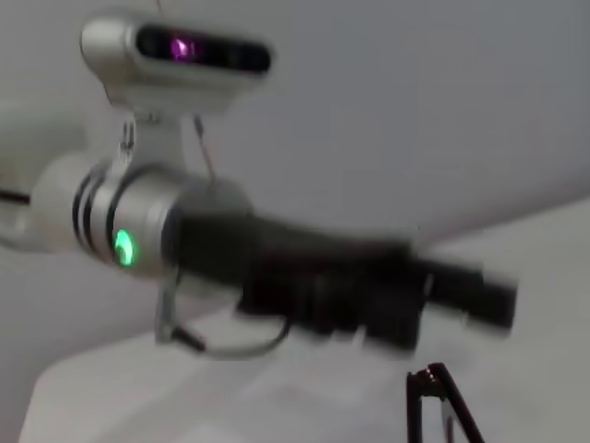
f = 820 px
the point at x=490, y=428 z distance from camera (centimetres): 51.4
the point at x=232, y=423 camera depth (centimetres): 59.2
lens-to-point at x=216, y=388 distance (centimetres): 63.7
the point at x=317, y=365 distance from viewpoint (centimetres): 62.6
